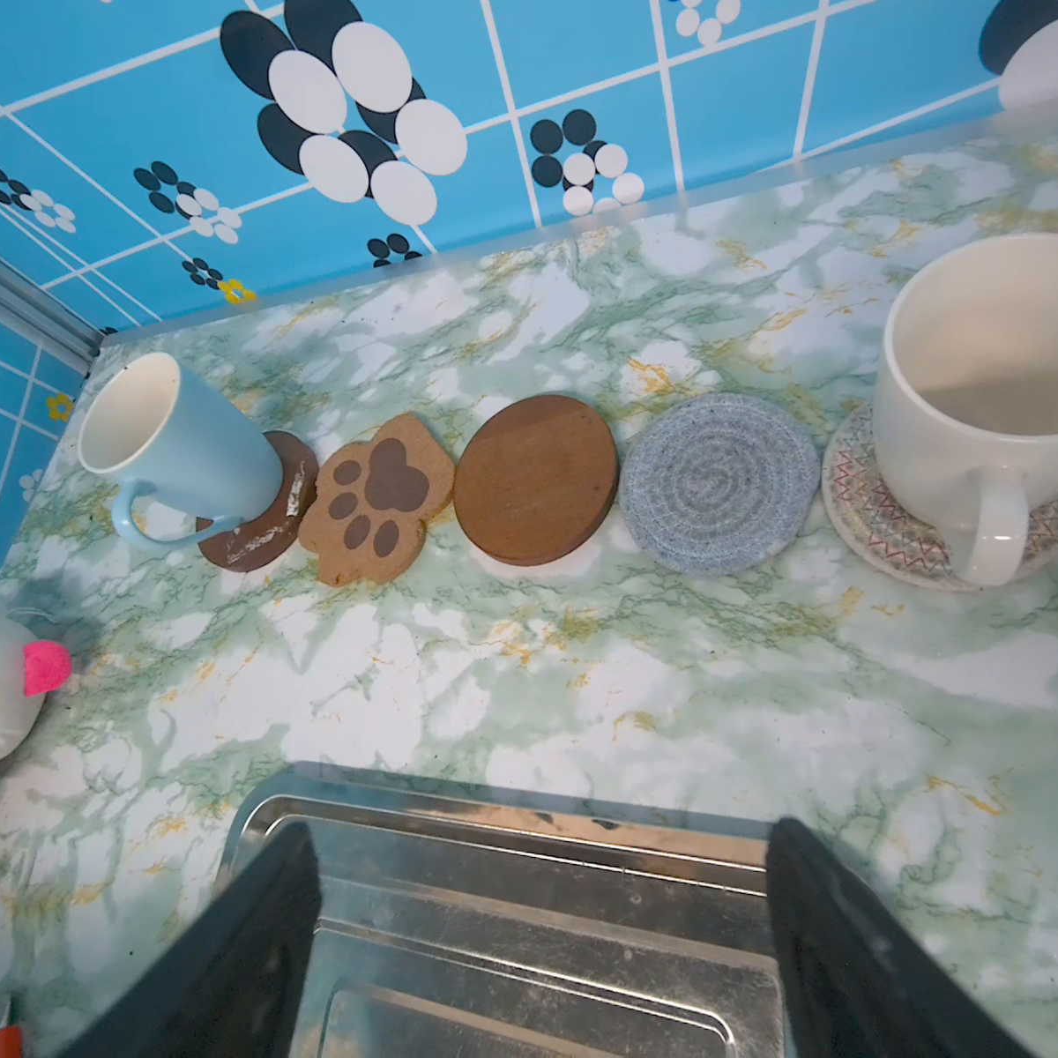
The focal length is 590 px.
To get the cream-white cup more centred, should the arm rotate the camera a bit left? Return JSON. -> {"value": "no"}
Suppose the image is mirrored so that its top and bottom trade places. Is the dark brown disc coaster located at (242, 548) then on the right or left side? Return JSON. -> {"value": "left"}
